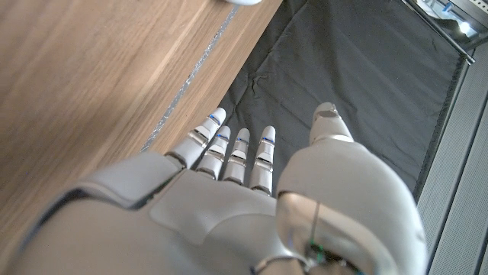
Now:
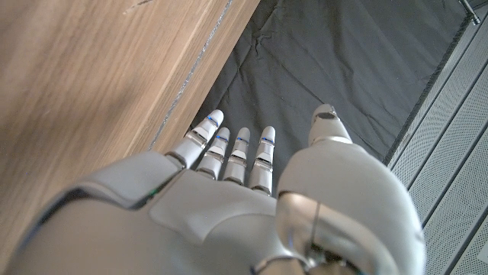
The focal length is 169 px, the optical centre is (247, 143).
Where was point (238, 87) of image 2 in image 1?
[234, 127]
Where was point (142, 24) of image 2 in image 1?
[51, 13]
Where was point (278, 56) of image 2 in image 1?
[276, 95]
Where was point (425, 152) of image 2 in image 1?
[447, 194]
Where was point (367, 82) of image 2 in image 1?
[373, 119]
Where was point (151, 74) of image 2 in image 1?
[91, 101]
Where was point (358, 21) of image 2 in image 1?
[355, 61]
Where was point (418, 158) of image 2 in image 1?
[440, 202]
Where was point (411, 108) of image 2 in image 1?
[426, 146]
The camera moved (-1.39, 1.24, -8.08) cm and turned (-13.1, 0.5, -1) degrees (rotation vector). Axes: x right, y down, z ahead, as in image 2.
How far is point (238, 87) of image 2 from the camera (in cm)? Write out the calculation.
In image 1: (234, 127)
Lens distortion: small
With the camera's turn undone = (234, 127) rotated by (13.1, -0.5, 1) degrees = (232, 86)
Parallax in x = 232 − 238 = -6 px, too small to triangulate
Depth ≈ 60.9 cm
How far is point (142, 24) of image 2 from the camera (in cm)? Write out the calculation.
In image 1: (51, 13)
Lens distortion: small, but non-square pixels can throw off triangulation
Depth ≈ 15.9 cm
